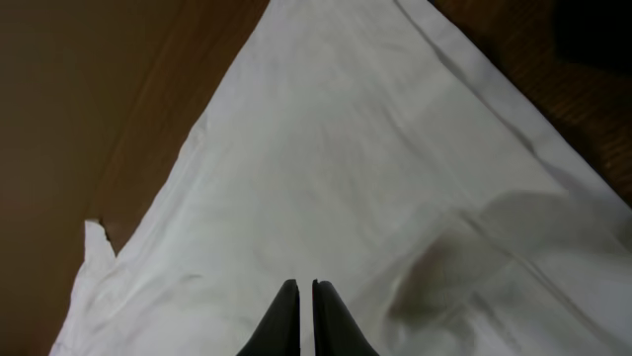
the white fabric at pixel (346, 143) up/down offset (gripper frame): 2.0 centimeters up
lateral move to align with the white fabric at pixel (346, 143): 1.6 centimeters to the right
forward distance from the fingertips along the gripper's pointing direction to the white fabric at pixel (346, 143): 7.9 centimeters
